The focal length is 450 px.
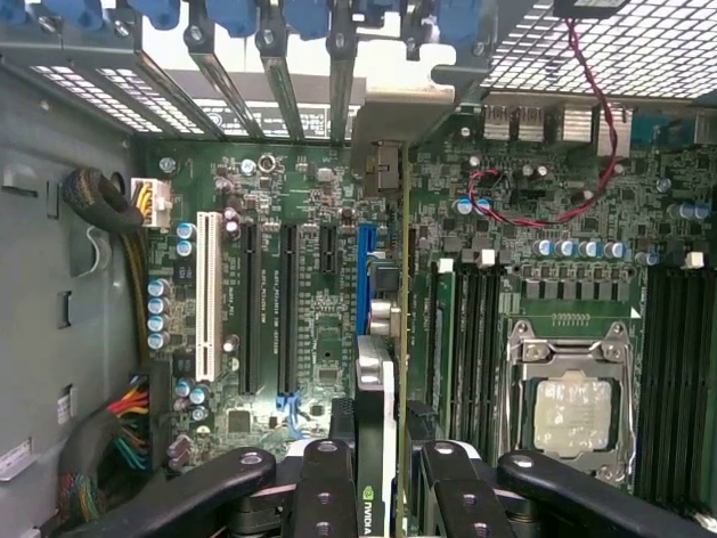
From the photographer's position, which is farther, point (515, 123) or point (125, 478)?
point (515, 123)

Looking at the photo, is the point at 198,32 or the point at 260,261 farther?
the point at 260,261

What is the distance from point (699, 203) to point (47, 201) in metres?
0.321

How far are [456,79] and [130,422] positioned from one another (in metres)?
0.200

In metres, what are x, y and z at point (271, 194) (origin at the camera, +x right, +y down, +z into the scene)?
(-0.046, -0.039, 0.238)

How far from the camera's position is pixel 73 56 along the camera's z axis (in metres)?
0.130

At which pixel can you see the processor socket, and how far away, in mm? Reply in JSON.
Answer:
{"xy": [572, 409], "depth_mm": 245}

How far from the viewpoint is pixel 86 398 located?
19.2 cm

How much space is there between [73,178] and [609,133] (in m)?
0.238

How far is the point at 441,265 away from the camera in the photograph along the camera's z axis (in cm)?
22.5

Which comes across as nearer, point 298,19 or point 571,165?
point 298,19

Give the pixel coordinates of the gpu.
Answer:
(374, 385)

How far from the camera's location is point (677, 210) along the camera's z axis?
0.806ft

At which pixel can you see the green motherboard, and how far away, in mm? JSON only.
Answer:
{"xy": [317, 369], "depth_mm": 243}

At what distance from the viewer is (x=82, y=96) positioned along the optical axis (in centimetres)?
16.6

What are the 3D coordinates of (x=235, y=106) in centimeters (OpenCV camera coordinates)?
(-5.0, -6.6, 18.1)

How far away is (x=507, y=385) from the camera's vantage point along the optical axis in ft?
0.809

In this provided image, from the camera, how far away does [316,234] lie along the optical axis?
0.240m

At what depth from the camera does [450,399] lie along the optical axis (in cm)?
24.5

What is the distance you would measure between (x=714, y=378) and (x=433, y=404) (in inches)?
6.63
